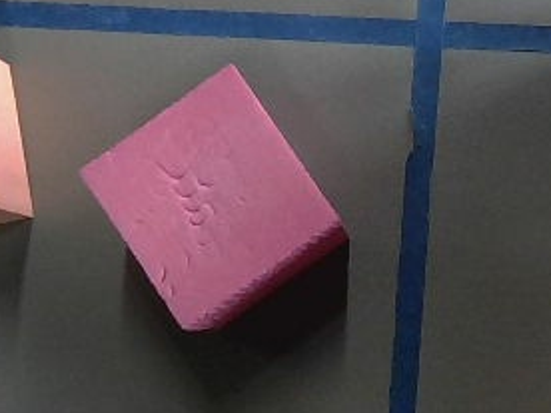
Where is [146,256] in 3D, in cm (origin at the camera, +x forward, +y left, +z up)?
(29.1, 4.0, -1.6)

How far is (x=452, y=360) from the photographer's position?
332mm

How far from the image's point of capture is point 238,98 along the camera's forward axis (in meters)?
0.294

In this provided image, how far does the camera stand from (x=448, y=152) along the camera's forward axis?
1.115 feet

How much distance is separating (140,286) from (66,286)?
29 mm

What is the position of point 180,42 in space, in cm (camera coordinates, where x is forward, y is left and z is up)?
(35.8, 3.6, 6.2)

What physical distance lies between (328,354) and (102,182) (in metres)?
0.105

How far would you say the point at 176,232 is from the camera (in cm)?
29.1

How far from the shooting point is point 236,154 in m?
0.292

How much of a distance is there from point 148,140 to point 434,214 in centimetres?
11.0

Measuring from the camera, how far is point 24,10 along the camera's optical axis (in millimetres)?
368

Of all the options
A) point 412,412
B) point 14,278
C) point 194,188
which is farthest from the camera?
point 14,278

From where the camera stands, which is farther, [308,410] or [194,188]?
[308,410]

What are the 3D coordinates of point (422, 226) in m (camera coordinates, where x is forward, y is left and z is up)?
(0.338, -0.054, -0.007)

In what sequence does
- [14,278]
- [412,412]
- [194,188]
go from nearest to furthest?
[194,188]
[412,412]
[14,278]

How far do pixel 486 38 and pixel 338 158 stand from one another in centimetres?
7.0

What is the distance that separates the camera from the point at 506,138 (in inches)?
13.28

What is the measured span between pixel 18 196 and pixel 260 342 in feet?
0.344

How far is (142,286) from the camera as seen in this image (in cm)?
35.1

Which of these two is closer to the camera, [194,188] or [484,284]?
[194,188]

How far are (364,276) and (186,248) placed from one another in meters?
0.079

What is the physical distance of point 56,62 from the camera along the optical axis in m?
0.364
